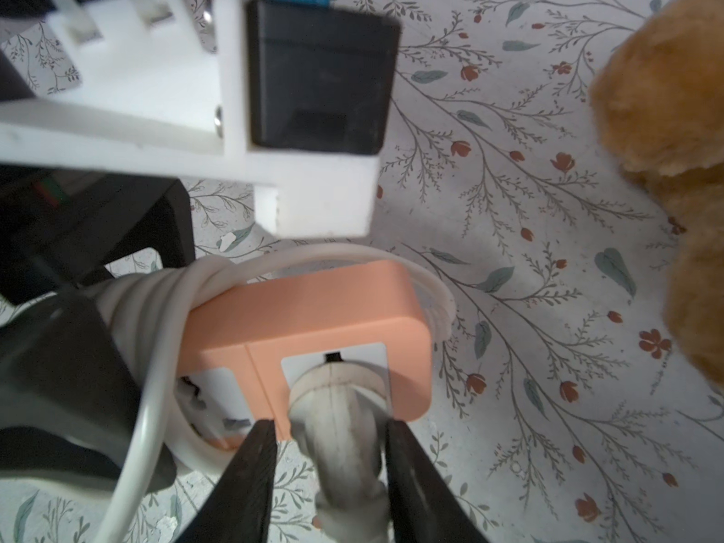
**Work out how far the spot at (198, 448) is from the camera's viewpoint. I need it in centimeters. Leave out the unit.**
9.3

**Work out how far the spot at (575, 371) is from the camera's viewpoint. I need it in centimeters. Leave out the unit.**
20.8

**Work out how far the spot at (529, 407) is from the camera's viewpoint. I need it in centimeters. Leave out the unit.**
20.2

